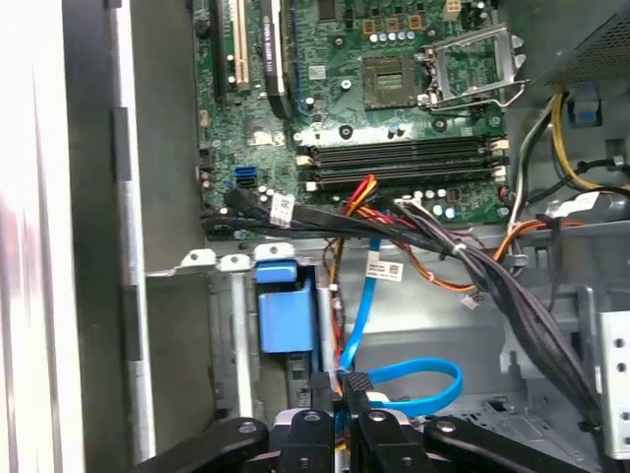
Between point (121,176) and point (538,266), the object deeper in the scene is point (538,266).
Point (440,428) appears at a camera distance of 0.11 m.
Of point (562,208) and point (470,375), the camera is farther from point (470,375).
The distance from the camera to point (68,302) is 0.34 m.
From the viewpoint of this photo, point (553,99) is 0.30 m away.
